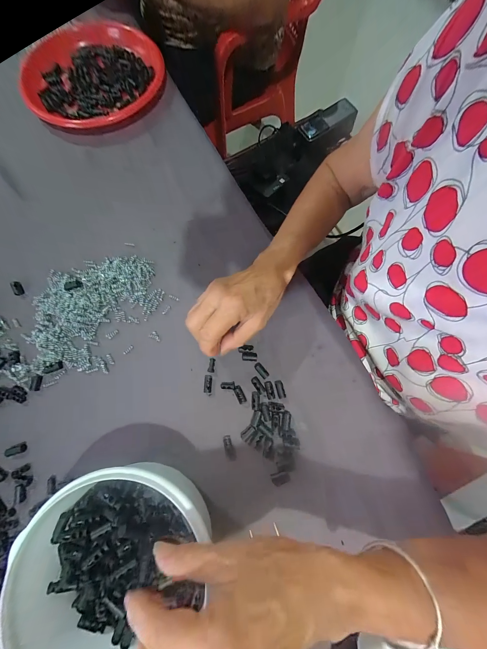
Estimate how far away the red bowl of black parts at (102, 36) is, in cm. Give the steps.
Edge pixels: (18, 77), (166, 76)
Actual size ≈ 24.5 cm
Size in the image = sqrt((166 - 18)^2 + (77 - 76)^2) = 148 px
Focal length ≈ 250 px
Distance = focal length * actual size / size in the image = 250 * 24.5 / 148 = 41.4 cm
